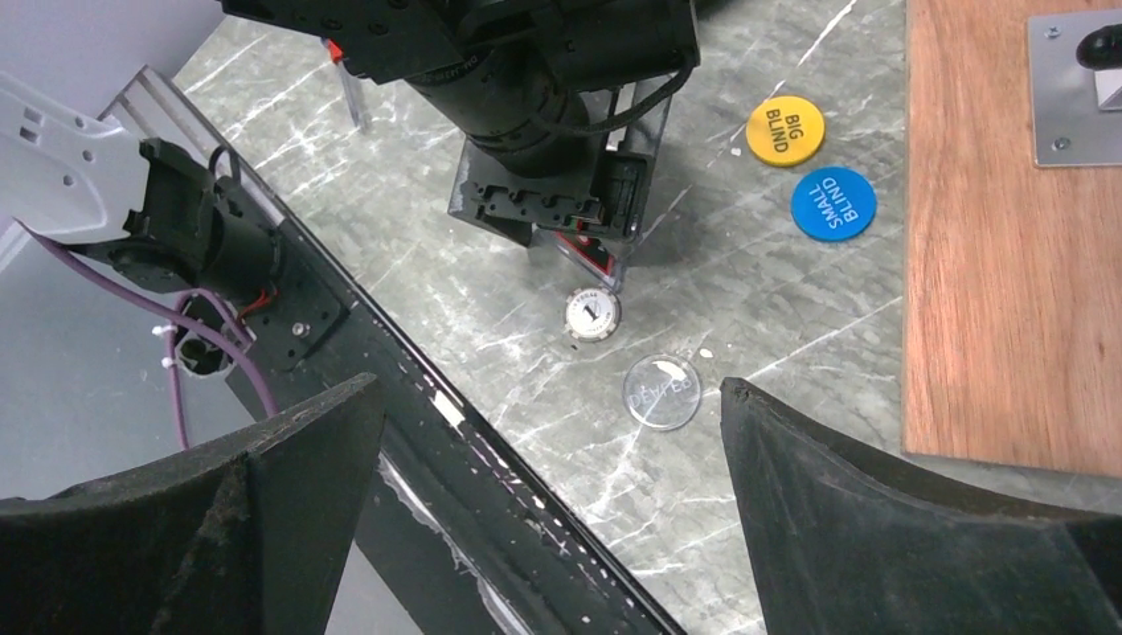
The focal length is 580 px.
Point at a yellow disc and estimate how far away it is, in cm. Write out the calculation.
Location: (785, 132)
Edge pixels: (745, 131), (824, 131)
Size in pixels = 824 - 745 = 79 px
Real size ≈ 5.1 cm
Distance from the camera = focal length · real size / size in pixels = 580 · 5.1 / 79 = 37.4 cm
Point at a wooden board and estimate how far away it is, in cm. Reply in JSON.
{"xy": [1006, 265], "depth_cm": 32.2}
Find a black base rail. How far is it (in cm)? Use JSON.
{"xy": [437, 410], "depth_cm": 41.4}
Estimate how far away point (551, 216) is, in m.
0.316
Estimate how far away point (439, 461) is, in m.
0.403
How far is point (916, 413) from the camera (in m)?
0.318
